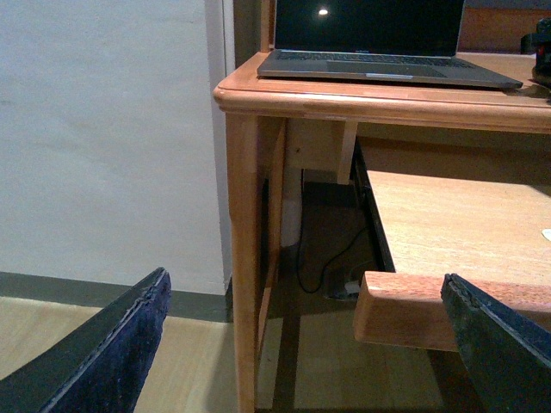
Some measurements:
### Give me the depth of the surface at [225, 273].
902 mm, roughly.

### Identify whichever of the surface at [301, 56] and the surface at [413, 243] lies farther from the camera.
The farther one is the surface at [301, 56].

### How far is the surface at [495, 367] from where the picture was taken?
Roughly 81 mm.

### So how far is the surface at [413, 243] from the surface at [259, 122]?
213 mm

### How far away does the surface at [215, 243] sit from the point where this was shot?
Its depth is about 834 mm.

